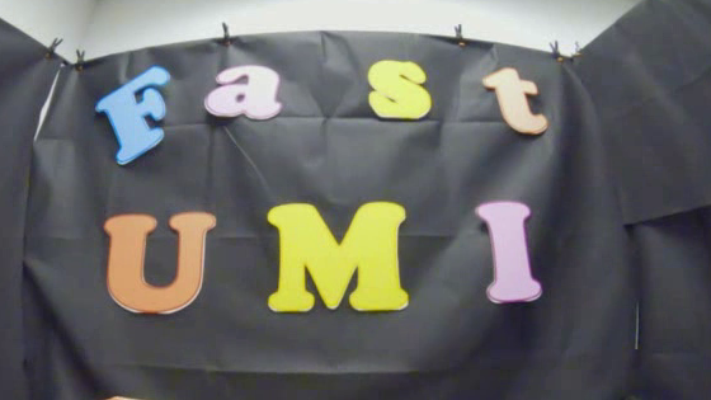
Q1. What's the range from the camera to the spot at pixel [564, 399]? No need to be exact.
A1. ~35 inches

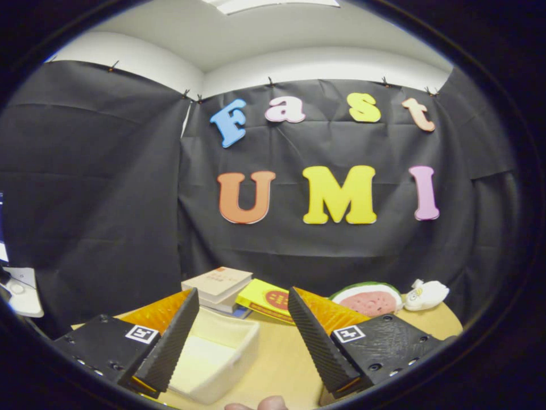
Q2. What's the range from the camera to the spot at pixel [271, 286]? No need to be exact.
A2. ~24 inches

